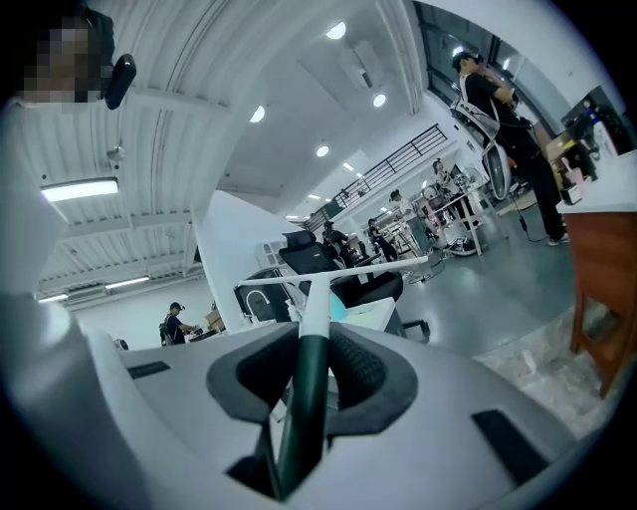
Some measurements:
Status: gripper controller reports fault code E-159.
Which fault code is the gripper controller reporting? The gripper controller is reporting fault code E-159.
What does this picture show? It shows a wide fisheye view of a bright workshop-like room, with a T-shaped tool in the foreground and several people working at tables behind it.
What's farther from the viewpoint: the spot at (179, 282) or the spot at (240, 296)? The spot at (179, 282).
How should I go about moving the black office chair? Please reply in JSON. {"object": "black office chair", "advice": "Hold it by the backrest and roll it slowly across the floor, keeping clear of people and nearby furniture."}
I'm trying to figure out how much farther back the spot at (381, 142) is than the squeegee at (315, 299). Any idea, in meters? 4.71 m.
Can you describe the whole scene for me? This is a large indoor space with a white ribbed ceiling, bright lights and a smooth grey-green floor. Several people in dark or light tops are standing at tables and workstations, and a black office chair sits near the middle. In front, a tool with a dark green handle and a white crosspiece extends from between dark grippers.
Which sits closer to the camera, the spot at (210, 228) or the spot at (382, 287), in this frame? The spot at (382, 287).
